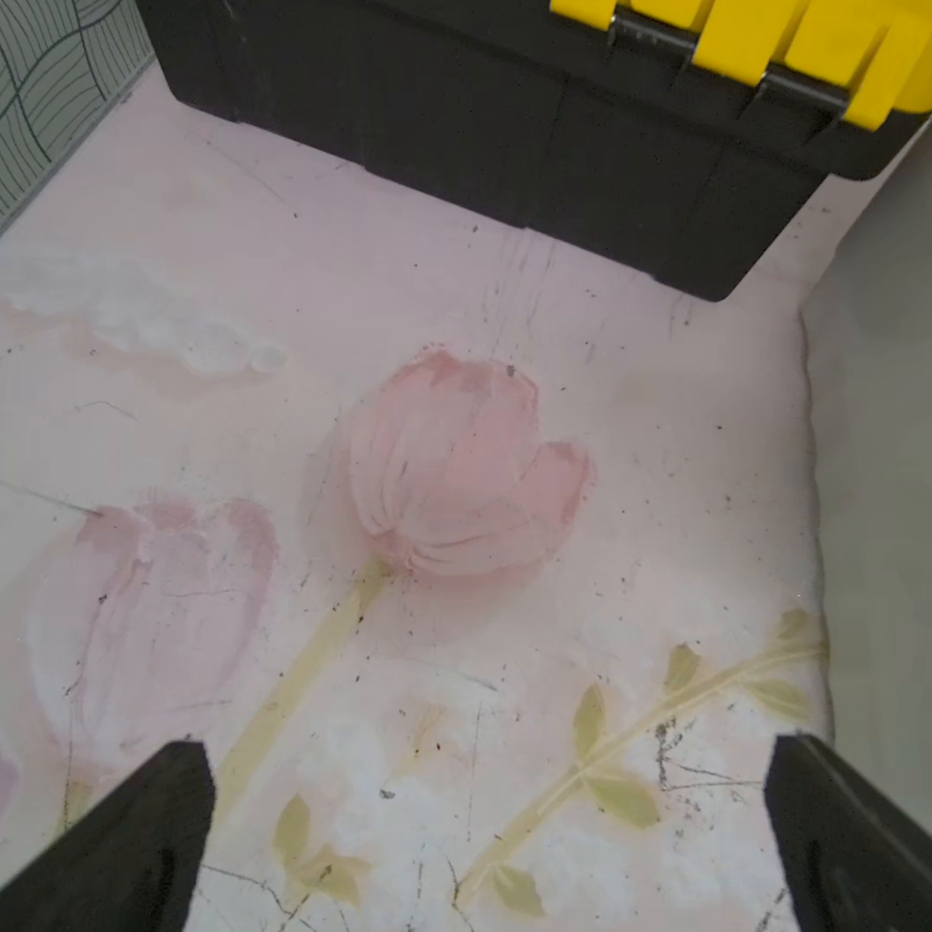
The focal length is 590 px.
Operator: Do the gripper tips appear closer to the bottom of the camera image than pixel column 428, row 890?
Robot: no
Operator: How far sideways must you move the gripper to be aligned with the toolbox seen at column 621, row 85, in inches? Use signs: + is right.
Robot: +2.0
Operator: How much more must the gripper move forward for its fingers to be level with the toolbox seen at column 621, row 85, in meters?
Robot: 0.196
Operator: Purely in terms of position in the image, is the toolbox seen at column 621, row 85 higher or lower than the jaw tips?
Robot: higher
